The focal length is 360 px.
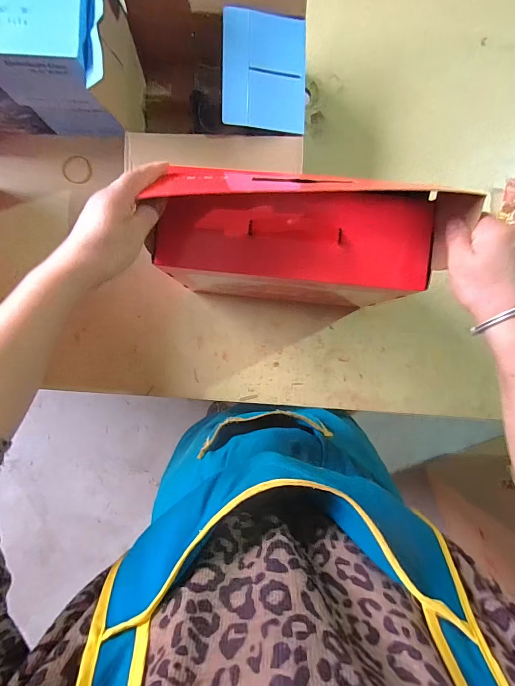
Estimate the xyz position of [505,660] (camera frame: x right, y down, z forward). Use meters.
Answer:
(0.135, 0.173, 0.195)

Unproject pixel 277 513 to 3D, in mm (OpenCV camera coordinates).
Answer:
(15, 133, 280)

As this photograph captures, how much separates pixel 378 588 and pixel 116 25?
79.0cm

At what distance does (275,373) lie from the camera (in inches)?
27.98

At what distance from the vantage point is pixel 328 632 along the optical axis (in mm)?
182

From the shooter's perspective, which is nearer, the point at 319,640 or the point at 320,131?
the point at 319,640

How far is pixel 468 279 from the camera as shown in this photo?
345 mm

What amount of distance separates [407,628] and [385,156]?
780mm

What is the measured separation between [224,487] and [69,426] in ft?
4.288

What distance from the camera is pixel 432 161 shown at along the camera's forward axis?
732mm

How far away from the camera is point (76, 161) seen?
69.3 centimetres

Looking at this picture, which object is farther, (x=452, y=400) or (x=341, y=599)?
(x=452, y=400)

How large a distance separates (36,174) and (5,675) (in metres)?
0.897

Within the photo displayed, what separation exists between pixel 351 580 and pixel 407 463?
4.298 ft

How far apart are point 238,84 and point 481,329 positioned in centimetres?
52.2

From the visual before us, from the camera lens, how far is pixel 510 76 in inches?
28.09

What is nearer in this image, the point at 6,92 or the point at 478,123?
the point at 6,92

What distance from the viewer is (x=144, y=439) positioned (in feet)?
4.622

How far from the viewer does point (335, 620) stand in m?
0.195

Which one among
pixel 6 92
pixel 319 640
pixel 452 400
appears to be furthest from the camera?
pixel 452 400

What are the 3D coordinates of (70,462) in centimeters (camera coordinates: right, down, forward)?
(-72.6, 46.5, 139.6)

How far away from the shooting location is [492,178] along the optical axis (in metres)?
0.706

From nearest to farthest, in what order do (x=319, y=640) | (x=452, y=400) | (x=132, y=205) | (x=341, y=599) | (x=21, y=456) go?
(x=319, y=640) → (x=341, y=599) → (x=132, y=205) → (x=452, y=400) → (x=21, y=456)
